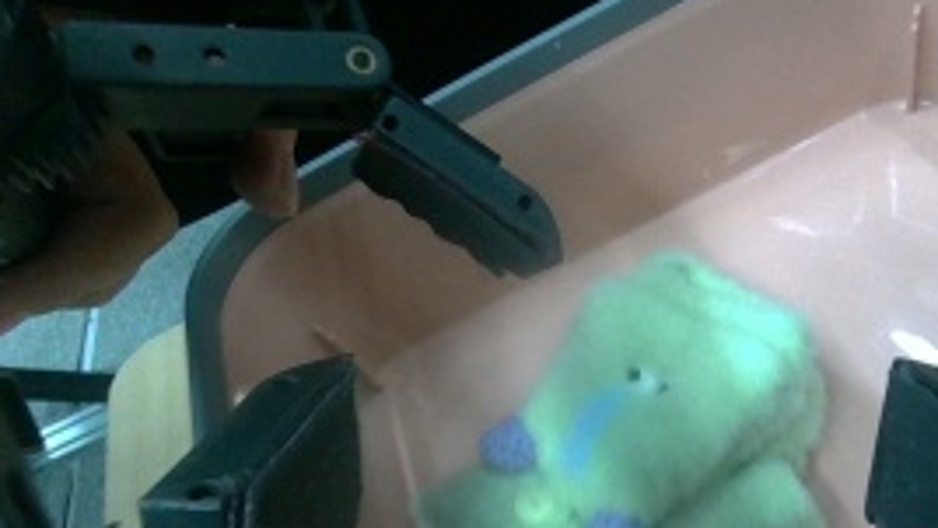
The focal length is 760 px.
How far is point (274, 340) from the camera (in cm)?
25.1
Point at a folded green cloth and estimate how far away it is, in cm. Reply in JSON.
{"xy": [635, 459], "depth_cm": 19.5}
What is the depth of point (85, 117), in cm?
11.9
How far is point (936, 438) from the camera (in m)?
0.088
